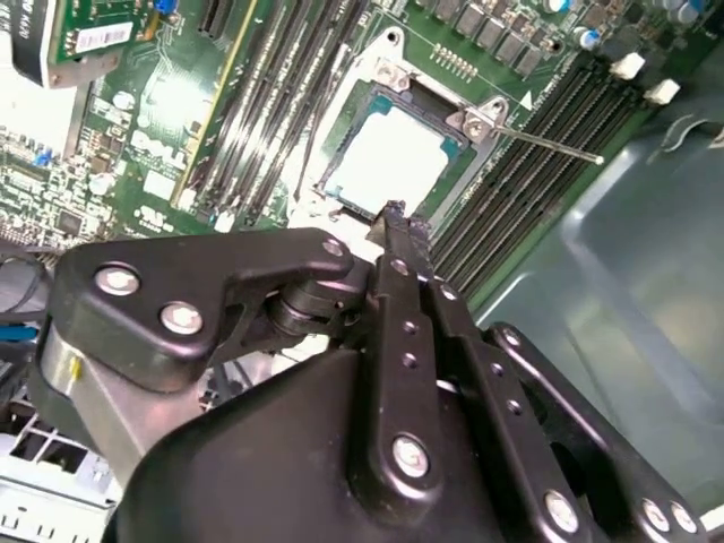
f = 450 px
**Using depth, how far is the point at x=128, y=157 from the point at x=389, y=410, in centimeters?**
The distance is about 20.5 centimeters.

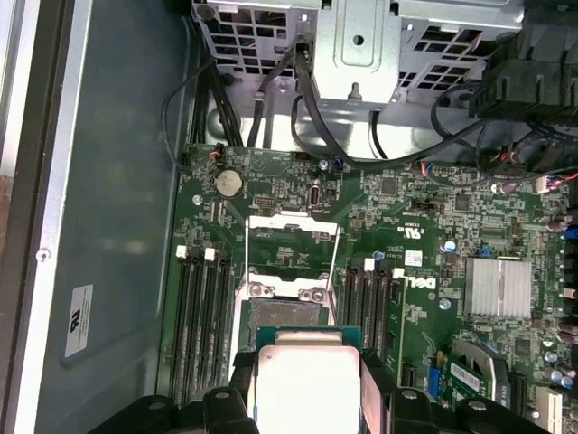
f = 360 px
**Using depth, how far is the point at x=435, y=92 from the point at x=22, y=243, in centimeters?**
The distance is about 29.7 centimeters.

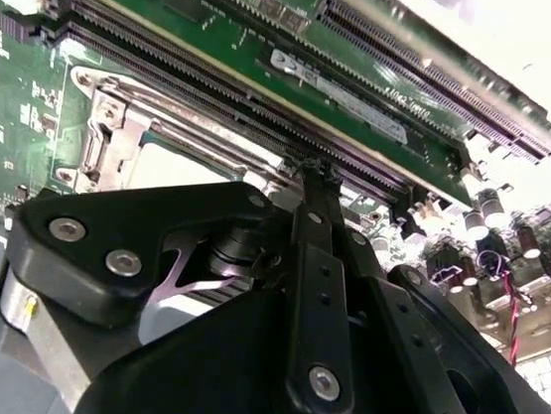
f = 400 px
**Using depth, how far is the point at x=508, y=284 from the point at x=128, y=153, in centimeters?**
The distance is about 16.0 centimeters.

